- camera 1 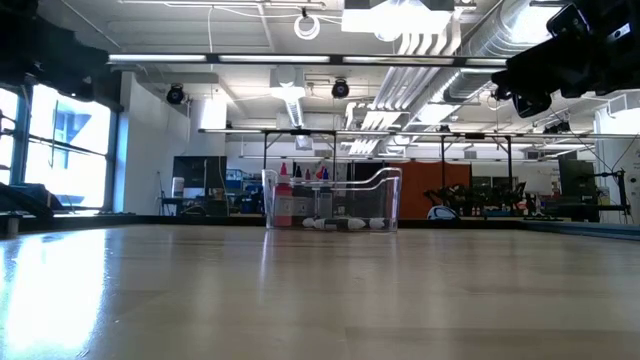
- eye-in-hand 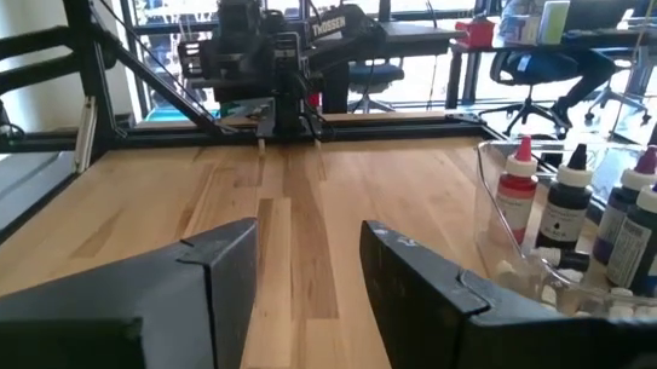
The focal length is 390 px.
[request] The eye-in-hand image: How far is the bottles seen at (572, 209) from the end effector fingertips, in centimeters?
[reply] 37.9
